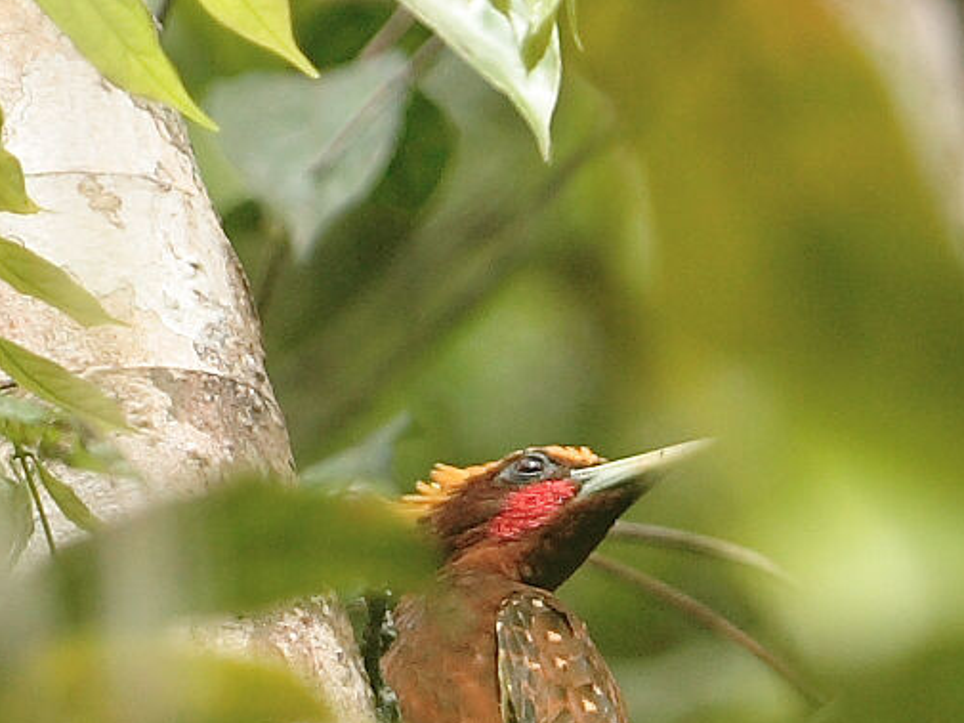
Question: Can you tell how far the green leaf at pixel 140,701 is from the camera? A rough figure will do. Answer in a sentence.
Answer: The green leaf at pixel 140,701 is at a depth of 24 inches.

